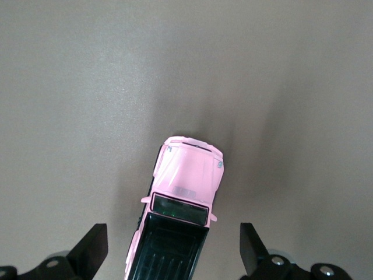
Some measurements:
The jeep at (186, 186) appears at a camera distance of 16.6 cm.
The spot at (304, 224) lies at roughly 20.7 cm from the camera.
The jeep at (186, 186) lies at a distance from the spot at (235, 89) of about 8.9 cm.
